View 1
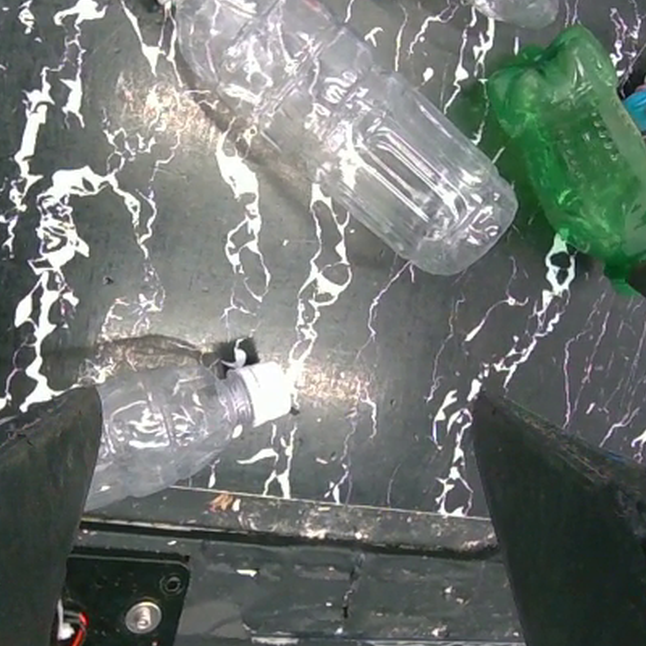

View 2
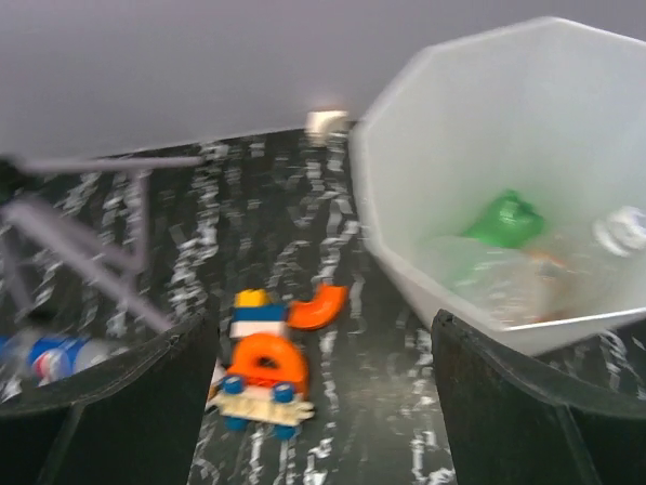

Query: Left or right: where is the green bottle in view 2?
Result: Right.
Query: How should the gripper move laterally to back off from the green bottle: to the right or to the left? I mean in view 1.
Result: Left.
